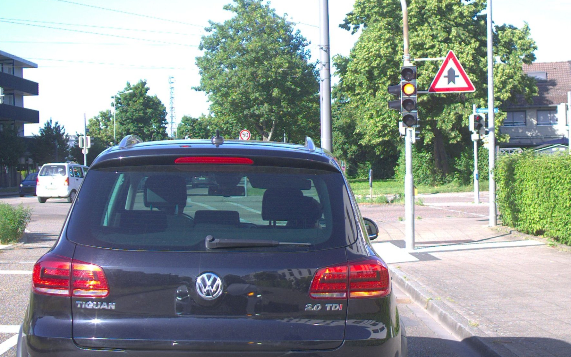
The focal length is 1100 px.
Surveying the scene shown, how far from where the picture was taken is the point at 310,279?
464 centimetres

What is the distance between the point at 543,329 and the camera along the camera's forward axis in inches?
385

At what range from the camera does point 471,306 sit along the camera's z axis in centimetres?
1142

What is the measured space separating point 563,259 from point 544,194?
11.9 ft

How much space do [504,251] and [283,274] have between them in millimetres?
14225

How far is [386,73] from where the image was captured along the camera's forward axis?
5229cm

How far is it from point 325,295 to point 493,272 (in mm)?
10492

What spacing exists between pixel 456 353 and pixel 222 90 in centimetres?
6253

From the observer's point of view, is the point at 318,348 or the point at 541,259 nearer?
the point at 318,348

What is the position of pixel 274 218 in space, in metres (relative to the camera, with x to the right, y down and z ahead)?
(-0.05, 0.18, 4.91)

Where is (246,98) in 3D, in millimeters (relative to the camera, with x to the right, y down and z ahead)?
(-2355, -4838, 67061)

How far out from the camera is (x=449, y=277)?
14312 millimetres

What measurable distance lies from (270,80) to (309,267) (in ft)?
205

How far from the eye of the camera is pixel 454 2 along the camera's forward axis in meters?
49.2

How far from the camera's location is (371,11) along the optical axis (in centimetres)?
5210

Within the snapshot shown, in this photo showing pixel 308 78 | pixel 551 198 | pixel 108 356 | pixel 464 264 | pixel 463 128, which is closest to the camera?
pixel 108 356

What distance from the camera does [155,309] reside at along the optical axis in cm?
472

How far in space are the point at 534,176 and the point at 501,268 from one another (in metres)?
5.90

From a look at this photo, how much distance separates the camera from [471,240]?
70.8 feet

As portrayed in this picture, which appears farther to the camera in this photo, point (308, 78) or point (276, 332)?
point (308, 78)

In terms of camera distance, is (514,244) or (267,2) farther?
(267,2)

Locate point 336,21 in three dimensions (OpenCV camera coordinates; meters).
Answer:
(2.41, -7.33, 51.58)

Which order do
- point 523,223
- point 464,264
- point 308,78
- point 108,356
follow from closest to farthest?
1. point 108,356
2. point 464,264
3. point 523,223
4. point 308,78
